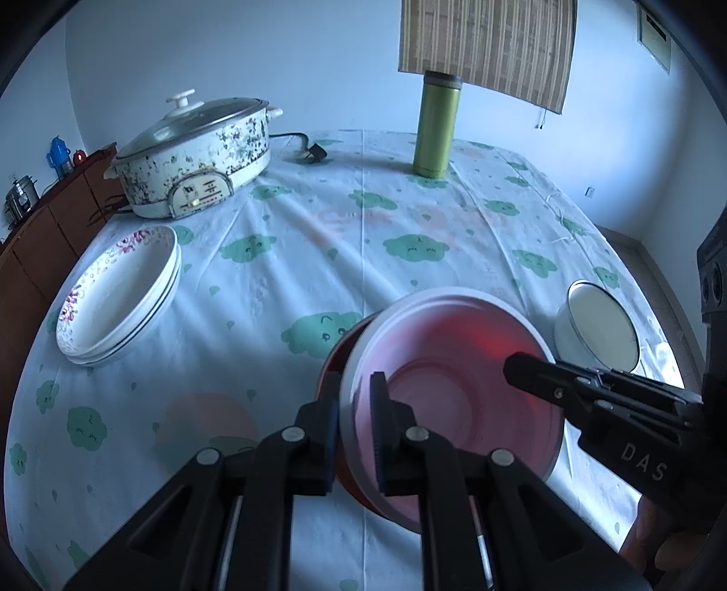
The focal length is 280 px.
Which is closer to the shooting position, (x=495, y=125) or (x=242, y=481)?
(x=242, y=481)

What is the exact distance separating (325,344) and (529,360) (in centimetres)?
14.9

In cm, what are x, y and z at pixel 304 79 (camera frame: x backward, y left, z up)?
(-119.7, 30.2, 137.0)

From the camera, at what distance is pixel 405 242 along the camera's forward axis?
29.9cm

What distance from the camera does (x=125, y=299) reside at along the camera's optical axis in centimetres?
22.8

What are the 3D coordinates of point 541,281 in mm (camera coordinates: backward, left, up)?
(-273, -218, 35)

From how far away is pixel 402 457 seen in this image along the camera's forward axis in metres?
0.073

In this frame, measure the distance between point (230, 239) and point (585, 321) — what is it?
1.380 feet

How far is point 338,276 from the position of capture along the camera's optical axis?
0.264 m

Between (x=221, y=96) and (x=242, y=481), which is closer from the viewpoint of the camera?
(x=242, y=481)

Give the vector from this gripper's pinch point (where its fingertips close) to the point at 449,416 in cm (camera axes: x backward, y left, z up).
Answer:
(-3.6, -6.2, -3.4)

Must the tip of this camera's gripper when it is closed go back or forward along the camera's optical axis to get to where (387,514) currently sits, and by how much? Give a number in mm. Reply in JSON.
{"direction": "back", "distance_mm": 45}

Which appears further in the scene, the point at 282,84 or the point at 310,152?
the point at 282,84

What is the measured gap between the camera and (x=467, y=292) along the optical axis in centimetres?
13.7

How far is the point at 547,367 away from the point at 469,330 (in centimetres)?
5.1

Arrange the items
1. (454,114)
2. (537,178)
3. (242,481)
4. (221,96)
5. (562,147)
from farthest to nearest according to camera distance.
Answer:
1. (562,147)
2. (221,96)
3. (537,178)
4. (454,114)
5. (242,481)

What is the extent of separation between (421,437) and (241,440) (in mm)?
144

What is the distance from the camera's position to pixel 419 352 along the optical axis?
157mm

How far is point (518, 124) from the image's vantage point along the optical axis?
1320 millimetres

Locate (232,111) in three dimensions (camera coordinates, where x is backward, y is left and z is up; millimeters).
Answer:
(-293, 177, 287)

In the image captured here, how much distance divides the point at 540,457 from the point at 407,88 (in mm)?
1824

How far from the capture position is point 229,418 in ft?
0.579

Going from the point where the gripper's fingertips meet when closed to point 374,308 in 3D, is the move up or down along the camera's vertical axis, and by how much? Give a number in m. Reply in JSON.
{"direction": "up", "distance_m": 0.037}

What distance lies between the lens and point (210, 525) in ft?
0.147

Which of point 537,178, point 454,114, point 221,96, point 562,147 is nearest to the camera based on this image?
point 454,114

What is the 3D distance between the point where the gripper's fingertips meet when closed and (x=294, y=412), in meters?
0.077

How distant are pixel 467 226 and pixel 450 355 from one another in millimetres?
231
